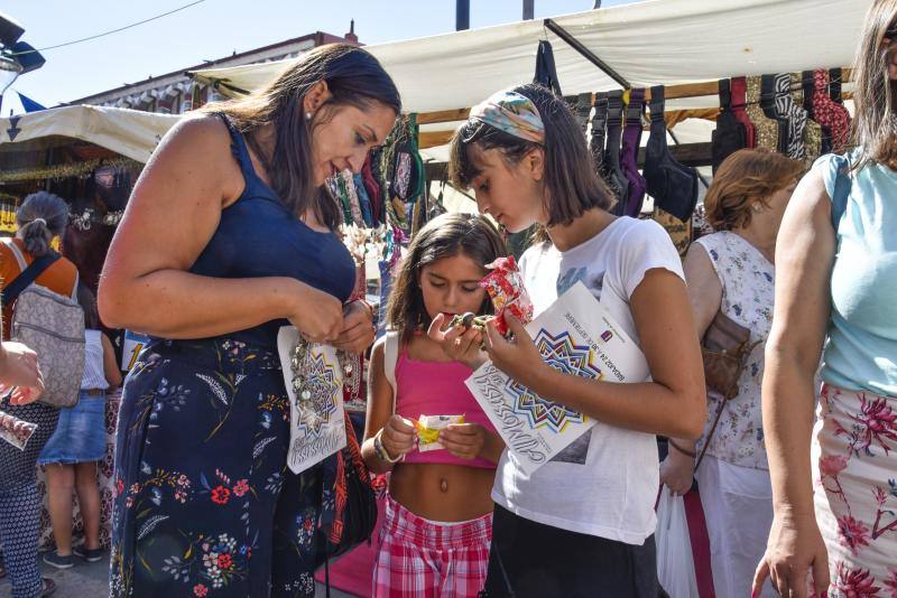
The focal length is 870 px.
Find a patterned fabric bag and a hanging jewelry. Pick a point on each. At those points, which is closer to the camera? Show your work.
Patterned fabric bag: at (349, 503), depth: about 151.4 cm
Hanging jewelry: at (312, 388), depth: about 134.2 cm
Compare the depths: 134.2 < 151.4
Closer to the camera: hanging jewelry
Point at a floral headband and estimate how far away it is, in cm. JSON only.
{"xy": [510, 115], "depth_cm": 146.3}
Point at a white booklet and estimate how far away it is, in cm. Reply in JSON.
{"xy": [563, 352], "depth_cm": 139.7}
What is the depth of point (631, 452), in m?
1.37
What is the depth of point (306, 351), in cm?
133.5
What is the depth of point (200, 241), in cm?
123.4
